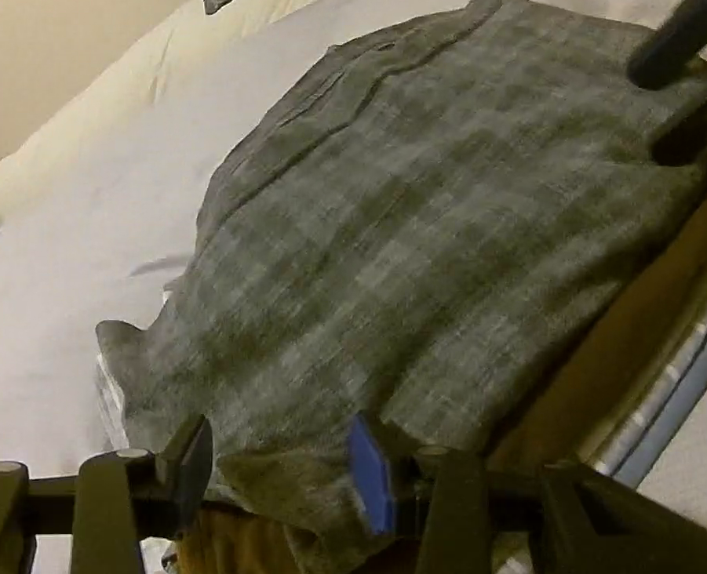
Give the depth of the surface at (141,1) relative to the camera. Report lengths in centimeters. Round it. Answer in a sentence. The distance from the camera to the surface at (141,1) is 106cm.
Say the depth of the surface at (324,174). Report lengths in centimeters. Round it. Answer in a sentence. In this image, the depth of the surface at (324,174) is roughly 20cm.
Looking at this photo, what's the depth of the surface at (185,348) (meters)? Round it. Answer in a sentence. The distance from the camera to the surface at (185,348) is 0.18m.
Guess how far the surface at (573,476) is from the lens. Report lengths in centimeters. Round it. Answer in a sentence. Relative to the camera, the surface at (573,476) sits at a depth of 9cm.
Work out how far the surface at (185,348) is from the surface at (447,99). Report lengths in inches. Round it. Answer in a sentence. The surface at (185,348) and the surface at (447,99) sit about 5in from each other.
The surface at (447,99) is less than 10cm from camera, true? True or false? False.
